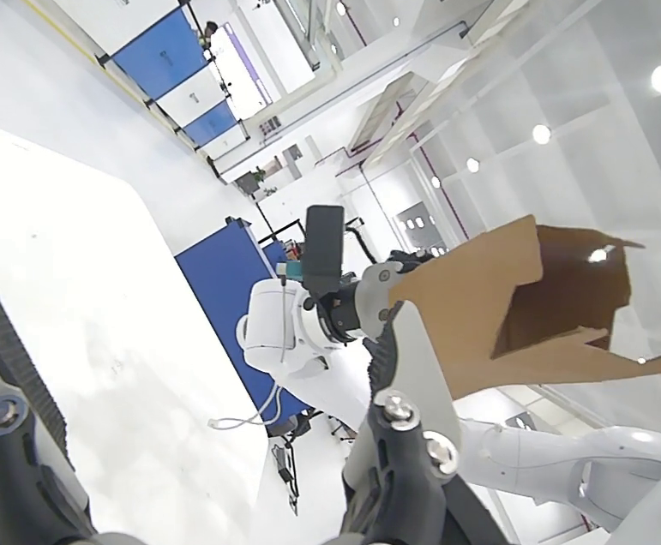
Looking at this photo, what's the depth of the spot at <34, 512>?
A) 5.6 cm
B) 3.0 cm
A)
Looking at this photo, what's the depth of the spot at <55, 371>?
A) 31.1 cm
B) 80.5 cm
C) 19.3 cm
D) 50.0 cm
A)
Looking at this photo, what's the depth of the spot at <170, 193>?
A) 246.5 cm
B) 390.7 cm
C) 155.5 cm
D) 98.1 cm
B)
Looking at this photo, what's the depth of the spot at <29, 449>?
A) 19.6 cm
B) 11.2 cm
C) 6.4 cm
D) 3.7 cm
C)
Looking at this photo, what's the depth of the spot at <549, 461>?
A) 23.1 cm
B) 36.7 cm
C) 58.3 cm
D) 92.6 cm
C)
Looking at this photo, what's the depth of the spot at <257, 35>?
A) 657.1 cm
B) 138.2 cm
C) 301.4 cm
A)
